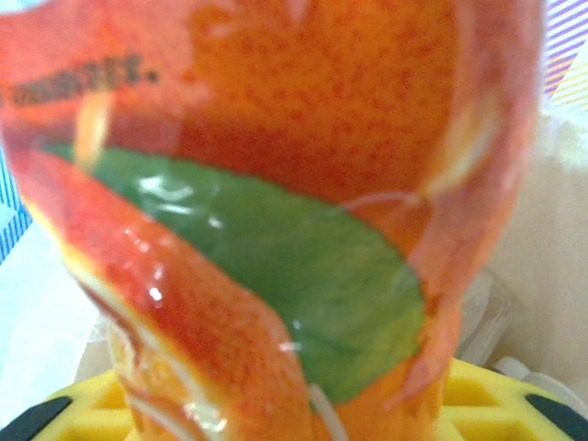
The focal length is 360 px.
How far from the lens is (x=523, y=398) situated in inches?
2.39

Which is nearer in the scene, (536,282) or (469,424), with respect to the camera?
(469,424)

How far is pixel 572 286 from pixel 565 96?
0.245m

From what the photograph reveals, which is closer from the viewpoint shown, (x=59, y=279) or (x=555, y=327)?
(x=555, y=327)

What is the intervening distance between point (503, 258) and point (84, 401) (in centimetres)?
24.1

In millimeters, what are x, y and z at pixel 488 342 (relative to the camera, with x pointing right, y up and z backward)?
(161, -97, -289)

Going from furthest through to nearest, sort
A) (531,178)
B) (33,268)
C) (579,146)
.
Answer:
(33,268) > (531,178) > (579,146)

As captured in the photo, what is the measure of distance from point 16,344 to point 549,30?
703mm

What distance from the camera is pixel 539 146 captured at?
0.508ft

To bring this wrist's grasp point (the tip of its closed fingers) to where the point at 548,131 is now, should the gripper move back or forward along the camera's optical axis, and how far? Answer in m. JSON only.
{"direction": "forward", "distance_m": 0.055}

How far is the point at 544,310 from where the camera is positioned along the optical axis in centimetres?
22.4

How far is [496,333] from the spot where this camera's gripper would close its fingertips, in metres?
0.257

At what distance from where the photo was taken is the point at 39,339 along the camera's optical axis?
19.11 inches

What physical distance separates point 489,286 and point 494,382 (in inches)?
8.80

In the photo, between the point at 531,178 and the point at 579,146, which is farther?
the point at 531,178

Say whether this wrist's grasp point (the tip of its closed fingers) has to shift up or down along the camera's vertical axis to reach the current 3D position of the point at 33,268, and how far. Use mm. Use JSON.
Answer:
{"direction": "down", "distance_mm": 35}

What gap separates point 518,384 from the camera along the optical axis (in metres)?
0.065

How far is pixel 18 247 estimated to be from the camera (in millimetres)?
560

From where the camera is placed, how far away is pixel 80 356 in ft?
0.467

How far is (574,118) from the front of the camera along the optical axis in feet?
0.464

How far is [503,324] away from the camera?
0.271 metres

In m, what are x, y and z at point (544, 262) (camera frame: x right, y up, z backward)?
(0.145, -0.023, -0.203)

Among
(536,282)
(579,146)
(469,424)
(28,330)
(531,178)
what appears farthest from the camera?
(28,330)

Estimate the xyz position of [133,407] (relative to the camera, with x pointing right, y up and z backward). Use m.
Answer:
(-0.026, -0.031, -0.060)

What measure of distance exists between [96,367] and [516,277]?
24.1cm

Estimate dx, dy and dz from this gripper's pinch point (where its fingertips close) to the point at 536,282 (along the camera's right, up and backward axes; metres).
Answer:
(0.149, -0.002, -0.125)

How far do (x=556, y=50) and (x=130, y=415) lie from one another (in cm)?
40.6
